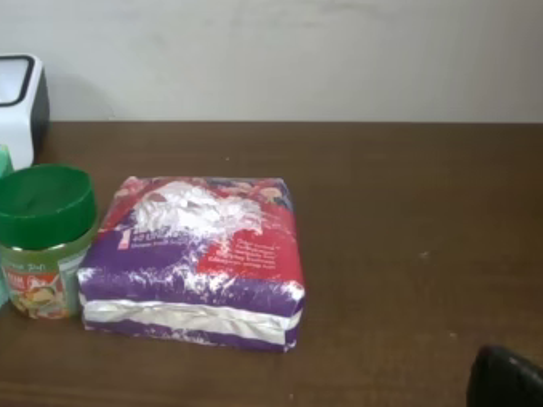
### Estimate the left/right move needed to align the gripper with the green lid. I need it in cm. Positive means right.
-9.8

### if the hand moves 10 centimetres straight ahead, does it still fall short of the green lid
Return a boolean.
True

